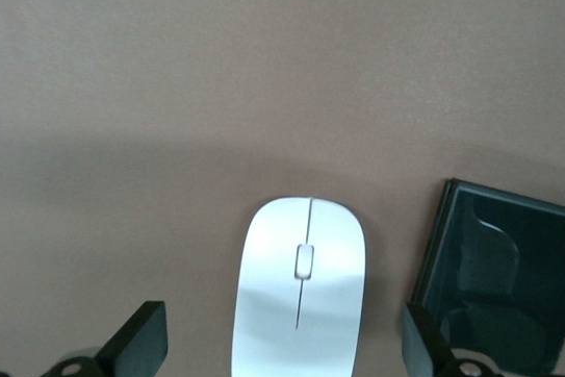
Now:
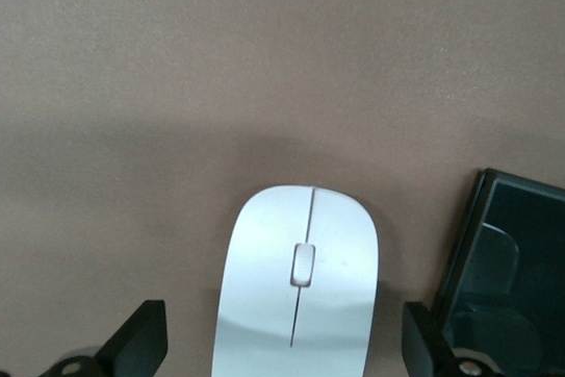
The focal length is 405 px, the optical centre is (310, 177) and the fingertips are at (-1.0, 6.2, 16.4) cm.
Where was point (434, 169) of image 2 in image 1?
[409, 180]
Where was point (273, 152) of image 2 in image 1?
[276, 170]
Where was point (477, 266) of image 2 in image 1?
[446, 259]
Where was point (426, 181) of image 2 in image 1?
[403, 190]
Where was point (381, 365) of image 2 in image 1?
[371, 345]
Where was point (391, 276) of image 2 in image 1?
[376, 269]
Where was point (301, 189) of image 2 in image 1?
[301, 200]
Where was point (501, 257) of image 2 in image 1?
[461, 253]
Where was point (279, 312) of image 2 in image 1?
[285, 301]
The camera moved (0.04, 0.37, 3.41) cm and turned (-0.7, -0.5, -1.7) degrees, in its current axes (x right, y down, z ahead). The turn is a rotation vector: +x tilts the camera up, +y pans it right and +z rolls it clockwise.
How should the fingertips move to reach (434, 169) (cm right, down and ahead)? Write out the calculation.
Same point in image 1: (409, 180)
Lens distortion: small
With the camera's turn undone = (409, 180) rotated by (0.7, 0.5, 1.7) degrees = (413, 178)
Parallax in x = 413 - 434 = -21 px
Pixels from centre = 413 - 310 = 103 px
Depth = (focal length · move right - pixels from centre · move ahead) / parallax = (405 · 0.04 - 103 · 3.41) / (-21) = (16.2 - 351.23) / (-21) = -335.03 / (-21) = 16.0 cm
Right of the camera = (x - centre x) · depth / focal length = (434 - 310) · 16.0 / 405 = 4.9 cm
Down from the camera = (y - centre y) · depth / focal length = (169 - 177) · 16.0 / 405 = -0.3 cm
Offset = (right, down, depth) - fingertips = (4.9, -0.3, 16.0) - (-1.0, 6.2, 16.4) = (5.9, -6.5, -0.4) cm
Between the fingers? no
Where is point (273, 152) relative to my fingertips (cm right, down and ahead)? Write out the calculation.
Same point in image 1: (276, 170)
Lens distortion: small
With the camera's turn undone = (276, 170) rotated by (0.7, 0.5, 1.7) degrees = (280, 164)
Parallax in y = 164 - 152 = 12 px
Pixels from centre = 164 - 177 = -13 px
Depth = (focal length · move down - pixels from centre · move ahead) / parallax = (405 · 0.37 - (-13) · 3.41) / 12 = (149.85 - (-44.33)) / 12 = 194.18 / 12 = 16.2 cm
Right of the camera = (x - centre x) · depth / focal length = (273 - 310) · 16.2 / 405 = -1.5 cm
Down from the camera = (y - centre y) · depth / focal length = (152 - 177) · 16.2 / 405 = -1.0 cm
Offset = (right, down, depth) - fingertips = (-1.5, -1.0, 16.2) - (-1.0, 6.2, 16.4) = (-0.5, -7.2, -0.2) cm
Between the fingers? no
